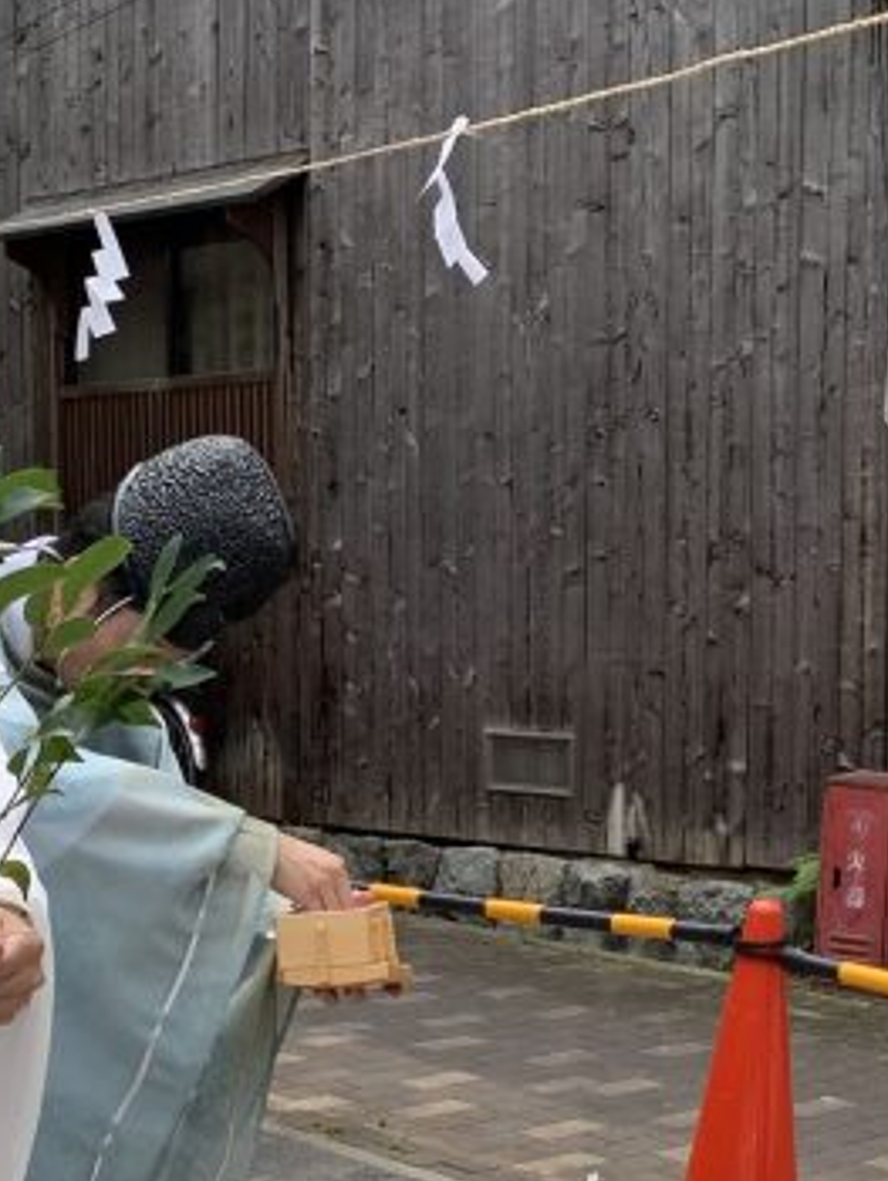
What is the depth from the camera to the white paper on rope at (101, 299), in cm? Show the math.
Opposite edges: (107, 216), (80, 366)
Actual span across the view ≈ 31.8 cm
Apparent span = √((107 - 80)² + (366 - 216)²) = 152 px
Focal length ≈ 2460 px
Depth = focal length × actual span / apparent span = 2460 × 31.8 / 152 = 514.7 cm
